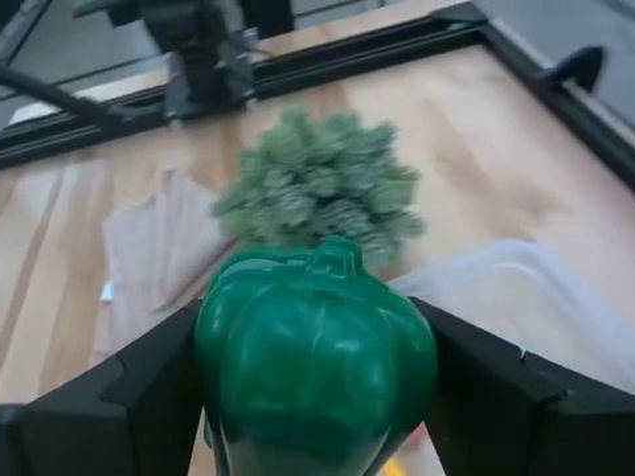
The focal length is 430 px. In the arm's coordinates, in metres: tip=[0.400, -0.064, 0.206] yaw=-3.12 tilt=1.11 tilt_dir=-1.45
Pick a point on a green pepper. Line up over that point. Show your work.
Green pepper: pixel (311, 347)
Going straight down, the gripper lands at: (304, 313)
Offset right in the picture ~ 0.003 m
Offset up in the picture ~ -0.026 m
Picture right, in the arm's axes = (cos(yaw), sin(yaw)) = (cos(-3.12), sin(-3.12)) = (-1.000, -0.022)
Picture up, in the arm's axes = (-sin(yaw), cos(yaw)) = (0.022, -1.000)
Move = offset right * picture right + offset up * picture up = 0.003 * (-1.000, -0.022) + (-0.026) * (0.022, -1.000) = (-0.004, 0.026) m
Target = tip + move = (0.400, -0.064) + (-0.004, 0.026) = (0.396, -0.038) m
Distance to move = sqrt((-0.004)**2 + 0.026**2) = 0.026 m
Lined up before the move (within 0.02 m)? 0.026 >= 0.02, so no
